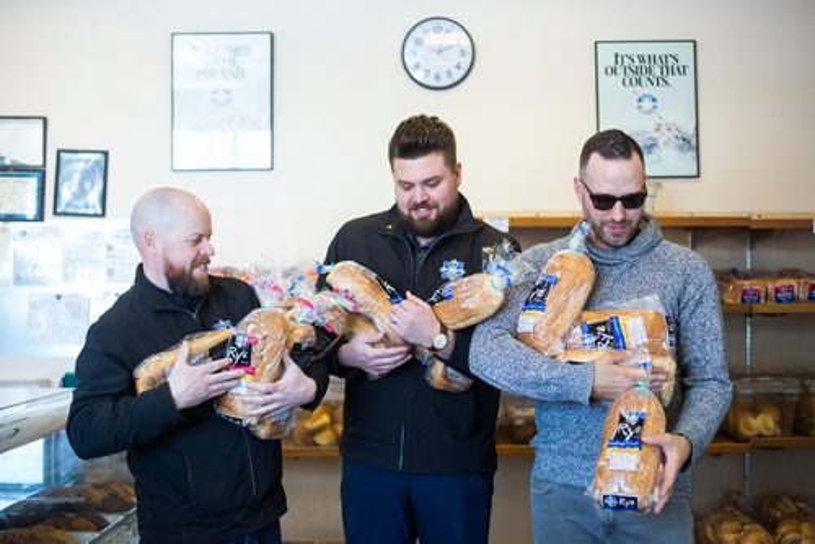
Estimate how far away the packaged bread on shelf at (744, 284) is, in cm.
352.7
